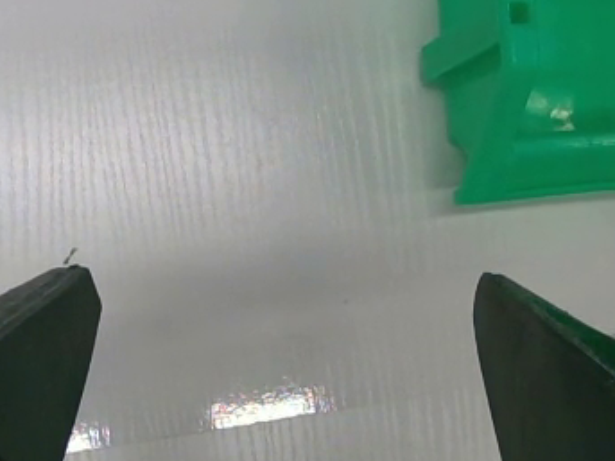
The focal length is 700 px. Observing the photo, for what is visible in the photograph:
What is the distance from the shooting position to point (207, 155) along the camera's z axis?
10.33 inches

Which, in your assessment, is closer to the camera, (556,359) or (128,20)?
(556,359)

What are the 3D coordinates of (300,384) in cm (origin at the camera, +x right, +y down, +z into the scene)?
(-0.3, 5.9, 26.9)

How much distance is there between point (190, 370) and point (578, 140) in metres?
0.161

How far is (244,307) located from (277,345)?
0.019 meters

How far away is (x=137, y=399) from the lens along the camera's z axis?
0.259m

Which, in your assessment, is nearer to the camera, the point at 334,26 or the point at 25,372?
the point at 25,372

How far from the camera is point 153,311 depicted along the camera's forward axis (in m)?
0.260

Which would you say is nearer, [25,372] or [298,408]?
[25,372]

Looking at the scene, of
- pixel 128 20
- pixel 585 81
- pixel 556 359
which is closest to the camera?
pixel 556 359

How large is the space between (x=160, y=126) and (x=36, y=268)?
0.223 ft

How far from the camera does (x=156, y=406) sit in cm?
26.0

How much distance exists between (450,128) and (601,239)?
0.268 feet

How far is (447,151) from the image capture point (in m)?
0.278

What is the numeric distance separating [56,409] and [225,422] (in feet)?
0.474

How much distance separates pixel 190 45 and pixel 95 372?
4.93 inches

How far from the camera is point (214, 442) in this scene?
264 millimetres

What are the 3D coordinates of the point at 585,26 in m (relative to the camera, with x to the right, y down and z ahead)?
(0.115, -0.085, 0.287)

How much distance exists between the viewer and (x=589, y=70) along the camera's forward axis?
288mm

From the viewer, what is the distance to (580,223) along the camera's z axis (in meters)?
0.290

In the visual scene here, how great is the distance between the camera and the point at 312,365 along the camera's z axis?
0.270 meters

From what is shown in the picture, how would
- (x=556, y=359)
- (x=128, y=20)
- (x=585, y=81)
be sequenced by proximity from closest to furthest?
1. (x=556, y=359)
2. (x=128, y=20)
3. (x=585, y=81)

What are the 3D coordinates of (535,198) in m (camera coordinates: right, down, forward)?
(0.093, -0.013, 0.286)
